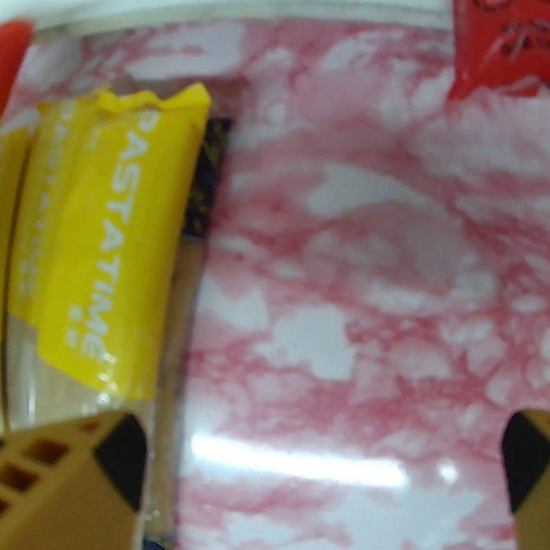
- To move the yellow spaghetti pack at [102, 312] closer to the middle of the picture, which way would it have to go, left or right?
= right
- If the red spaghetti pack at [525, 36] slides left in the image, does the sideways gap between it and the yellow spaghetti pack at [102, 312] get smaller?
= yes
- To turn away from the red spaghetti pack at [525, 36], should the wrist camera pan right or left?
= left
